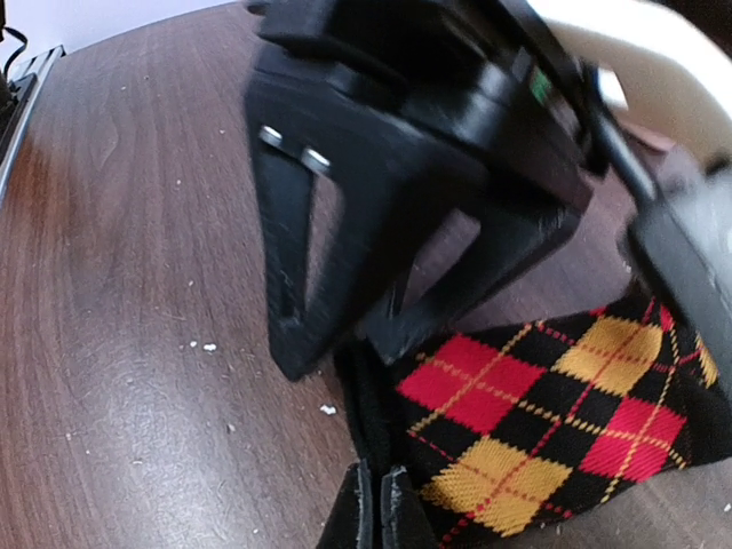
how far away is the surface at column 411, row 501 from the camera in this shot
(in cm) 7.1 cm.
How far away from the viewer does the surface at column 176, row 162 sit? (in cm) 19.7 cm.
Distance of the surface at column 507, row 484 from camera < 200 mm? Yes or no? Yes.
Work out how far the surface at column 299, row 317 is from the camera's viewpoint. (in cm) 10.3 cm.
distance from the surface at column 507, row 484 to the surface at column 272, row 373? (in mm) 89 mm.
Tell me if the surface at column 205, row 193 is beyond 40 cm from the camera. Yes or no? No.
